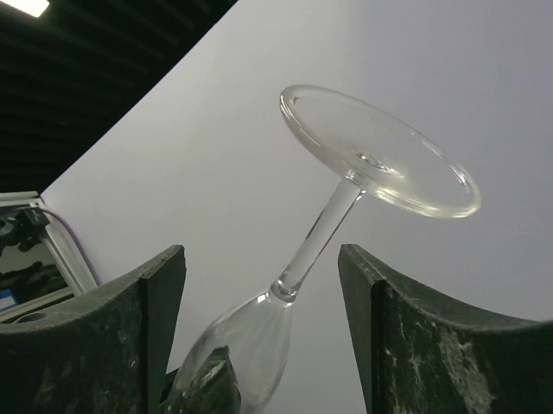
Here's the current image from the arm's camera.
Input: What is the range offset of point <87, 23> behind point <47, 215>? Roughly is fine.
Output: approx. 41 in
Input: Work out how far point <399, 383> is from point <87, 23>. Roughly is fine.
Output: approx. 88 in
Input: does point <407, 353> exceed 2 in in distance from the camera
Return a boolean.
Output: true
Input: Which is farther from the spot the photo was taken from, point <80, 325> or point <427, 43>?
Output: point <427, 43>
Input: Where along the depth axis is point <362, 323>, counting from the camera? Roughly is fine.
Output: approx. 4 in
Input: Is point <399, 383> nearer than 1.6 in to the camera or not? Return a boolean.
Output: false
